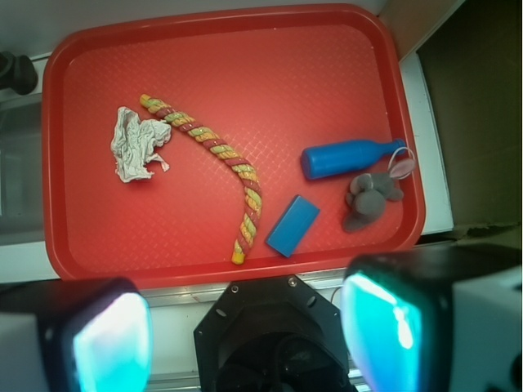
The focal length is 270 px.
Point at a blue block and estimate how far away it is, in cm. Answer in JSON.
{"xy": [291, 225], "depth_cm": 28.1}
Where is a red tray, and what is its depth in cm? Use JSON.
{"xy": [245, 49], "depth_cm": 30.6}
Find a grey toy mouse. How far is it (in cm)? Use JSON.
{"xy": [372, 200], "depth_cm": 26.7}
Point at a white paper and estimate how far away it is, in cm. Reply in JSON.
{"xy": [138, 144], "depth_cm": 27.5}
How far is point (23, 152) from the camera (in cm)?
29.8
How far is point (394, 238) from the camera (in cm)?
29.0
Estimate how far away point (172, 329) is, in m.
0.286
